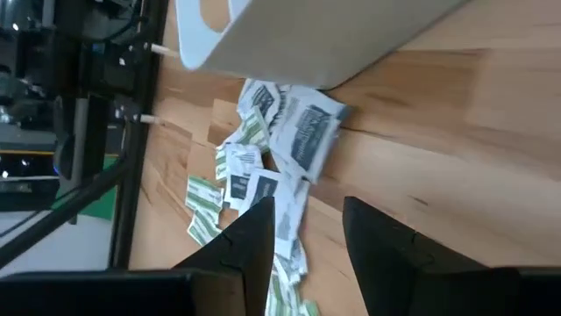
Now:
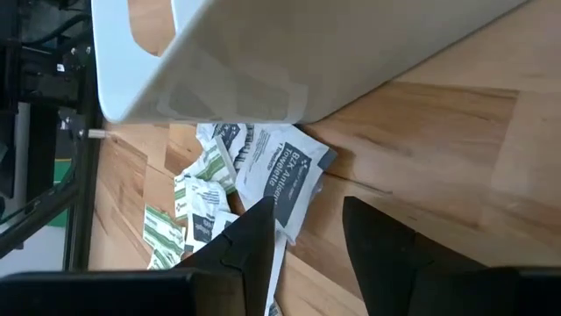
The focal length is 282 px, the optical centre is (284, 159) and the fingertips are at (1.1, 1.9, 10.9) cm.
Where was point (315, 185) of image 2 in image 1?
[333, 135]
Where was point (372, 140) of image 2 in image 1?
[379, 97]
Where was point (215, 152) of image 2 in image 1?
[253, 119]
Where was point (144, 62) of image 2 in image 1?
[210, 37]
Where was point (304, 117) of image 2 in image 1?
[326, 80]
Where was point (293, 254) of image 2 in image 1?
[314, 197]
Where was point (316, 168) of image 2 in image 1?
[335, 122]
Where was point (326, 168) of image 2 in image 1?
[343, 121]
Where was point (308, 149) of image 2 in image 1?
[329, 108]
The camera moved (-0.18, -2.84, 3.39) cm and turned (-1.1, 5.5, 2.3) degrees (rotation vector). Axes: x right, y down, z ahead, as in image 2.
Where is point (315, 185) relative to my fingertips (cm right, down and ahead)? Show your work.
Same point in image 1: (333, 135)
Lens distortion: small
Without the rotation = (333, 135) rotated by (1.1, -5.5, -2.3) degrees = (304, 128)
Disparity in y = 128 − 185 = -57 px
Pixels from centre = 128 − 159 = -31 px
Depth = (focal length × move down − pixels from centre × move ahead) ÷ disparity = (282 × (-2.84) − (-31) × 3.39) ÷ (-57) = (-800.88 − (-105.09)) ÷ (-57) = -695.79 ÷ (-57) = 12.2 cm
Right of the camera = (x − centre x) × depth ÷ focal length = (315 − 284) × 12.2 ÷ 282 = 1.3 cm
Down from the camera = (y − centre y) × depth ÷ focal length = (185 − 159) × 12.2 ÷ 282 = 1.1 cm
From the fingertips = (right, down, depth) − fingertips = (1.3, 1.1, 12.2) − (1.1, 1.9, 10.9) = (0.2, -0.8, 1.3) cm
Between the fingers? maybe
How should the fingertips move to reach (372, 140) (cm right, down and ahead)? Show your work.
Same point in image 1: (379, 97)
Lens distortion: small
Without the rotation = (379, 97) rotated by (1.1, -5.5, -2.3) degrees = (347, 90)
Disparity in y = 90 − 140 = -50 px
Pixels from centre = 90 − 159 = -69 px
Depth = (focal length × move down − pixels from centre × move ahead) ÷ disparity = (282 × (-2.84) − (-69) × 3.39) ÷ (-50) = (-800.88 − (-233.91)) ÷ (-50) = -566.97 ÷ (-50) = 11.3 cm
Right of the camera = (x − centre x) × depth ÷ focal length = (372 − 284) × 11.3 ÷ 282 = 3.5 cm
Down from the camera = (y − centre y) × depth ÷ focal length = (140 − 159) × 11.3 ÷ 282 = -0.8 cm
From the fingertips = (right, down, depth) − fingertips = (3.5, -0.8, 11.3) − (1.1, 1.9, 10.9) = (2.4, -2.7, 0.4) cm
Between the fingers? no
